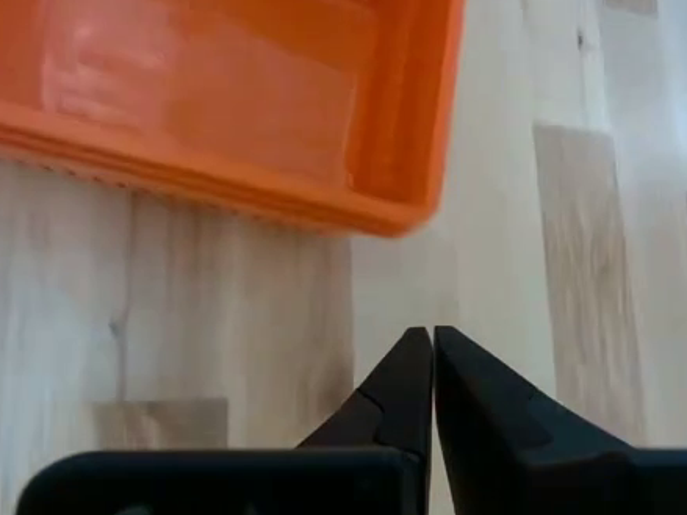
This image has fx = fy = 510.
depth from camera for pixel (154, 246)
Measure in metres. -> 0.178
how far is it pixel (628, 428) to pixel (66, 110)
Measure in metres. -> 0.256
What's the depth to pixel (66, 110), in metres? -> 0.176
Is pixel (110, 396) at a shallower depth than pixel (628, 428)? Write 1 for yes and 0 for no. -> 1
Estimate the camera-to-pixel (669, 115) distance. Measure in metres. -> 0.257
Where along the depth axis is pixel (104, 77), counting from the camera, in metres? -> 0.182
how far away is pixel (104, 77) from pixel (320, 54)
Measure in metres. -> 0.079
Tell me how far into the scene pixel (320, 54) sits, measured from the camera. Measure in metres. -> 0.202
